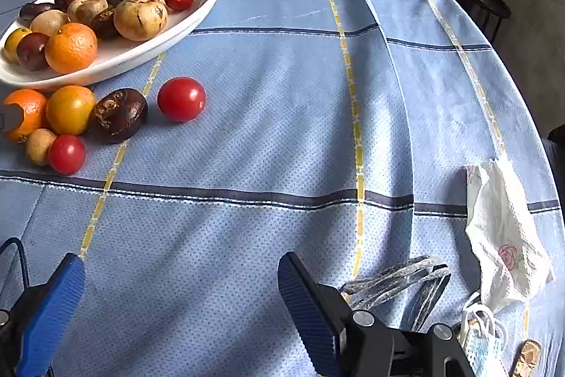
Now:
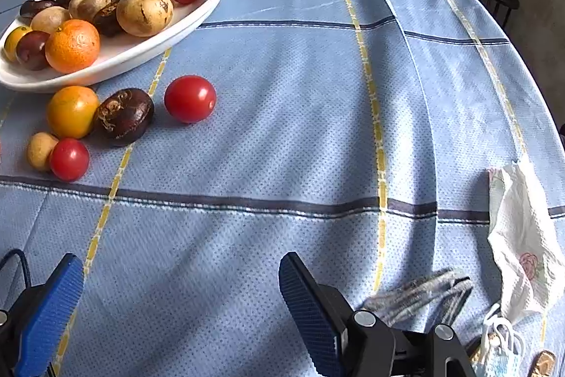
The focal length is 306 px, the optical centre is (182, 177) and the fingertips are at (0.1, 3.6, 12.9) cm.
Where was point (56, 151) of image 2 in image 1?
[54, 146]
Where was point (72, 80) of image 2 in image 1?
[70, 80]
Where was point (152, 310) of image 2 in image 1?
[143, 295]
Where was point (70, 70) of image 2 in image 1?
[69, 71]
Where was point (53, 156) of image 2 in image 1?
[52, 151]
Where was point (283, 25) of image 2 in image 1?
[272, 31]
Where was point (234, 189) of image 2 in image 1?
[222, 183]
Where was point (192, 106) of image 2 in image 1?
[183, 106]
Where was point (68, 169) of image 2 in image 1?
[66, 164]
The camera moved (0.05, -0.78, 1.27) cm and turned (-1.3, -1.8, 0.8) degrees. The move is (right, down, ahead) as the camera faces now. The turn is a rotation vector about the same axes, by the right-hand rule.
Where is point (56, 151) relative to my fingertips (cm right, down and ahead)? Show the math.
In image 1: (54, 146)
Lens distortion: small
Without the rotation = (54, 146) rotated by (1.3, 1.8, -0.8) degrees = (64, 141)
Disparity in y = 141 - 151 = -10 px
Pixels from centre = 141 - 177 = -36 px
Depth = (focal length · move down - pixels from centre · move ahead) / disparity = (306 · (-0.78) - (-36) · 1.27) / (-10) = (-238.68 - (-45.72)) / (-10) = -192.96 / (-10) = 19.3 cm
Right of the camera ≈ -8.5 cm
Down from the camera ≈ -1.7 cm
From the fingertips = (right, down, depth) - fingertips = (-8.5, -1.7, 19.3) - (0.1, 3.6, 12.9) = (-8.6, -5.3, 6.4) cm
Between the fingers? no
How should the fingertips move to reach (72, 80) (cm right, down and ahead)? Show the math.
In image 1: (70, 80)
Lens distortion: too large to triangulate
Depth by eye ≈ 19.7 cm
Right of the camera ≈ -7.8 cm
Down from the camera ≈ -6.8 cm
From the fingertips = (right, down, depth) - fingertips = (-7.8, -6.8, 19.7) - (0.1, 3.6, 12.9) = (-7.9, -10.4, 6.8) cm
Between the fingers? no
